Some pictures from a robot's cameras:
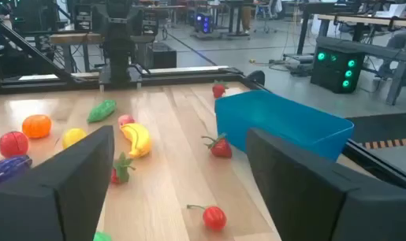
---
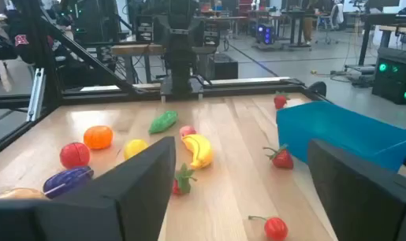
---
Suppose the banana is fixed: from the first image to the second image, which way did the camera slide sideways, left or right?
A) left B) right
A) left
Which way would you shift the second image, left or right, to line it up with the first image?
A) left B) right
A) left
